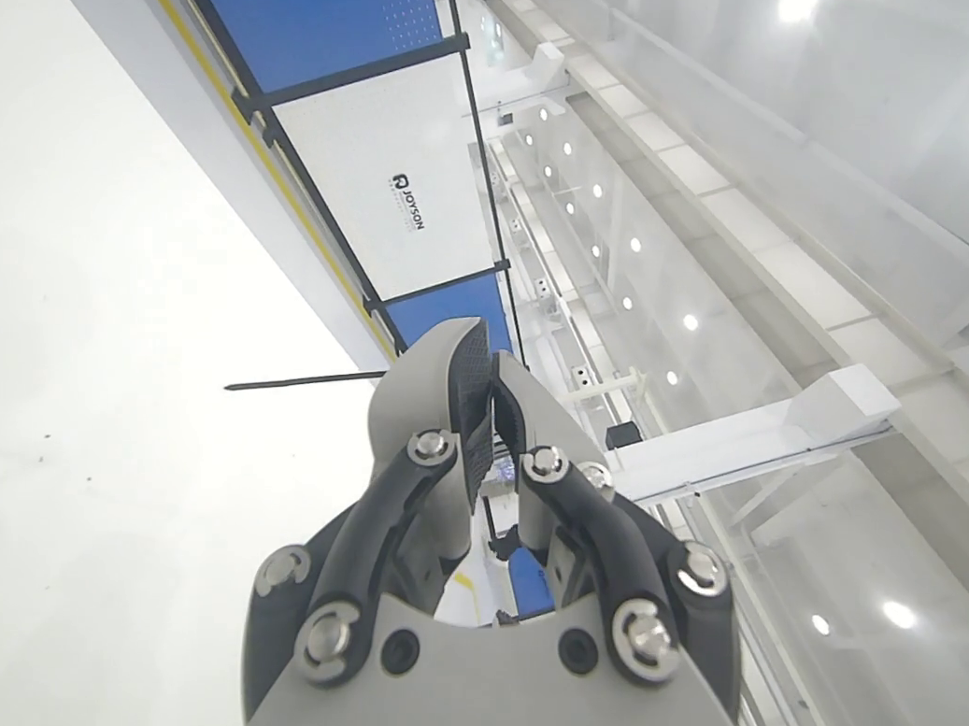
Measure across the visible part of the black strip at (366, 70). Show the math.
Physical span ≈ 101.9 cm
Opposite edges: (255, 103), (468, 40)
Span in pixels = sqrt((468 - 255)^2 + (103 - 40)^2) = 222 px
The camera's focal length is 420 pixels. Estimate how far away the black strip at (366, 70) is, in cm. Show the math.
Depth = focal length * physical span / span in pixels = 420 * 101.9 / 222 = 192.8 cm
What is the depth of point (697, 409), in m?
4.355
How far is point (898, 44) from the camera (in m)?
2.251
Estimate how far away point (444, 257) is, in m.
2.492
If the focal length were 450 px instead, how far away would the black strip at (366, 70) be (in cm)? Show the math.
Depth = focal length * physical span / span in pixels = 450 * 101.9 / 222 = 206.6 cm
